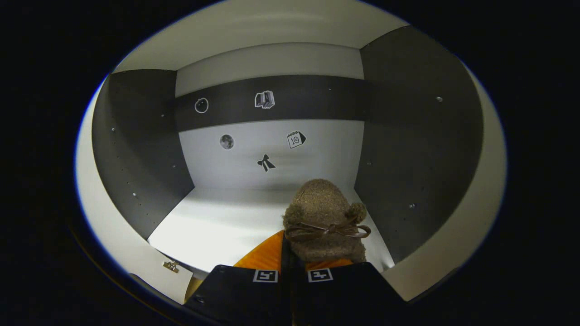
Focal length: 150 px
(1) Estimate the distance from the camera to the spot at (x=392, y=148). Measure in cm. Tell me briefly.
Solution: Estimated at 20.4 centimetres.
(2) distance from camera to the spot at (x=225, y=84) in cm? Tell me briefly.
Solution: Its depth is about 27.0 centimetres.
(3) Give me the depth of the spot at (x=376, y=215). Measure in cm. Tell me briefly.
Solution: About 24.8 centimetres.
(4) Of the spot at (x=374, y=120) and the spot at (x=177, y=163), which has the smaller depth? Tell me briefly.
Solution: The spot at (x=374, y=120), I think.
